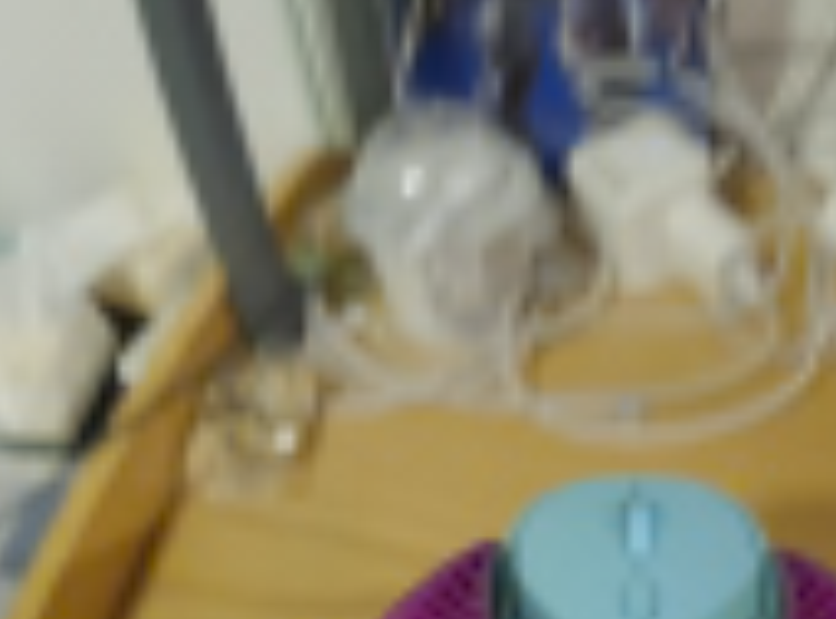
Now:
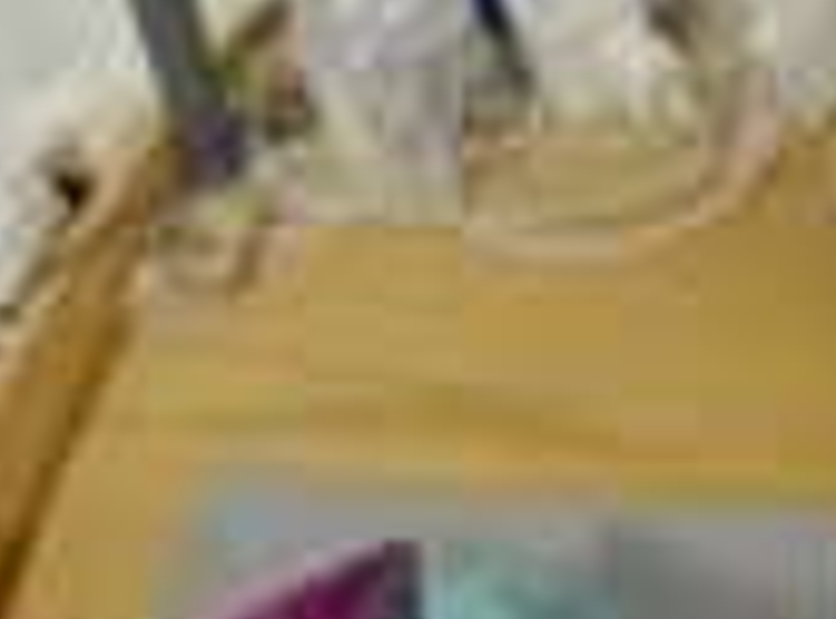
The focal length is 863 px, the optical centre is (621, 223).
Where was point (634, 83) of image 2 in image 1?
[702, 263]
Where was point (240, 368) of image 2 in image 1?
[304, 548]
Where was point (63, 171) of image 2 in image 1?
[113, 300]
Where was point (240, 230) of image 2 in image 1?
[300, 404]
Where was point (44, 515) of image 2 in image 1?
out of view
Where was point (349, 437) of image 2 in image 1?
out of view
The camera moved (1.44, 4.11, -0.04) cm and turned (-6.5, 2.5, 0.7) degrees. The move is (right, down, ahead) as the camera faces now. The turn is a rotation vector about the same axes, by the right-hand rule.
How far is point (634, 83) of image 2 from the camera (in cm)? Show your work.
Match in image 1: (702, 263)
Lens distortion: small
With the camera's turn undone = (702, 263) rotated by (6.5, -2.5, -0.7) degrees = (664, 164)
Disparity in y = 164 − 83 = 81 px
Pixels from centre = 164 − 223 = -59 px
Depth = (focal length × move down − pixels from centre × move ahead) / disparity = (863 × 4.11 − (-59) × (-0.04)) / 81 = (3546.93 − 2.36) / 81 = 3544.57 / 81 = 43.8 cm
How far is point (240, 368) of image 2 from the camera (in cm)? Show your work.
Match in image 1: (304, 548)
Lens distortion: too large to triangulate
Depth ≈ 34.3 cm
